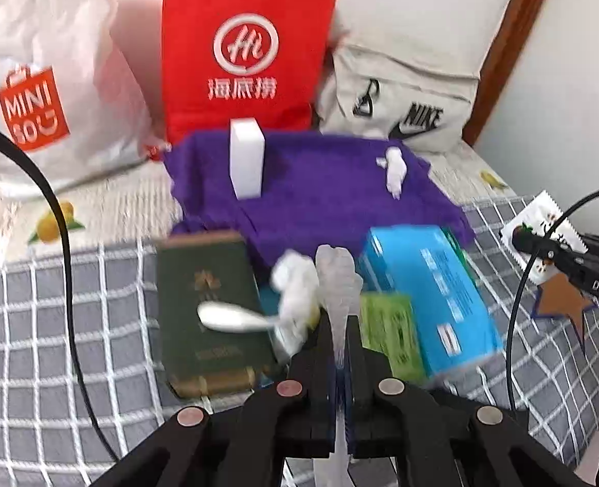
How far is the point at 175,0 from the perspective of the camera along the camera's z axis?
0.279 metres

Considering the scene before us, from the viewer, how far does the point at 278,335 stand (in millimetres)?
229

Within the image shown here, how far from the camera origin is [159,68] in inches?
15.48

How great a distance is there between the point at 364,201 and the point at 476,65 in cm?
56.5

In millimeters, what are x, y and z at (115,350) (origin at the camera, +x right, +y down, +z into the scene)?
(-164, 92, 232)

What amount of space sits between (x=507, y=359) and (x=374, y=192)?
28.0 centimetres

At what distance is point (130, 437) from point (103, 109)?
0.332 metres

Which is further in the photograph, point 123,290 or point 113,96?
point 113,96

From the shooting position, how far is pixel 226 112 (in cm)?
42.3

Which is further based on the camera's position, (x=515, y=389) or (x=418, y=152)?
(x=418, y=152)

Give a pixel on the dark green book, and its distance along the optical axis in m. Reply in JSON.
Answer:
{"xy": [204, 351], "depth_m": 0.195}

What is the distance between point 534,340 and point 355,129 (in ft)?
1.316

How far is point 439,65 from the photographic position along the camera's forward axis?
479mm

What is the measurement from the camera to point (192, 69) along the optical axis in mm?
359

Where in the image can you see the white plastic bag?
[55,56]

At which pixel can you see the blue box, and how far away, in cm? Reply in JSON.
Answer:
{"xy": [430, 294], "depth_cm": 25.9}

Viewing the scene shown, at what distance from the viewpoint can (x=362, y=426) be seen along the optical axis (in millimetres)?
66

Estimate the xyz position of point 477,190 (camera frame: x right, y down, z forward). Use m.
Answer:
(0.321, -0.098, 0.504)

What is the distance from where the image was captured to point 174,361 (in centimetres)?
18.6

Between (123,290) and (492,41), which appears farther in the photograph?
(492,41)
